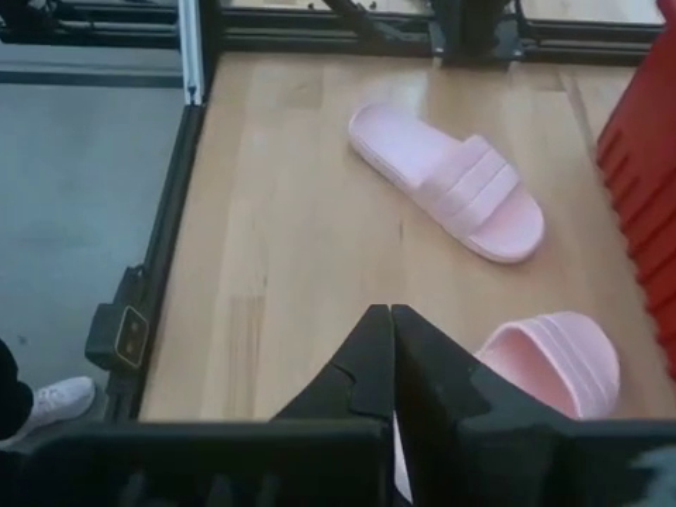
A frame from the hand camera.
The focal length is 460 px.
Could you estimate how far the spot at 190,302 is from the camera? 0.451 meters
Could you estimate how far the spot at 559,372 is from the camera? 0.337 meters
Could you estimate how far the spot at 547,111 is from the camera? 0.591 meters
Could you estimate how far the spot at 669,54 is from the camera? 0.394 meters
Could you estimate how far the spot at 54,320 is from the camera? 1.387 meters
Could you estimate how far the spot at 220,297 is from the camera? 0.454 meters
